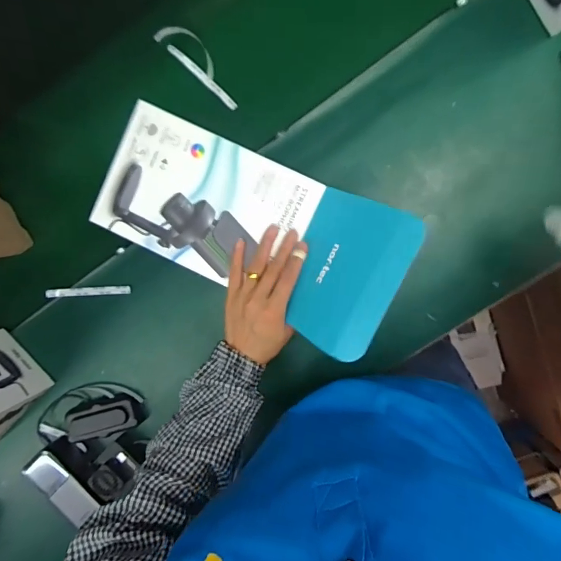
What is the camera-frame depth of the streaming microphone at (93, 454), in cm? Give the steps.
Edges: (141, 394), (43, 493)
Actual size across the view ≈ 19.8 cm
Size in the image = √((141 - 43)² + (493 - 394)²) = 139 px
Focal length ≈ 420 px
Depth = focal length × actual size / size in the image = 420 × 19.8 / 139 = 59.8 cm
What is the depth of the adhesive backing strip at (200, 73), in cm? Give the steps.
Edges: (156, 32), (237, 107)
Actual size across the view ≈ 14.9 cm
Size in the image = √((237 - 156)² + (107 - 32)²) = 110 px
Depth = focal length × actual size / size in the image = 420 × 14.9 / 110 = 56.9 cm
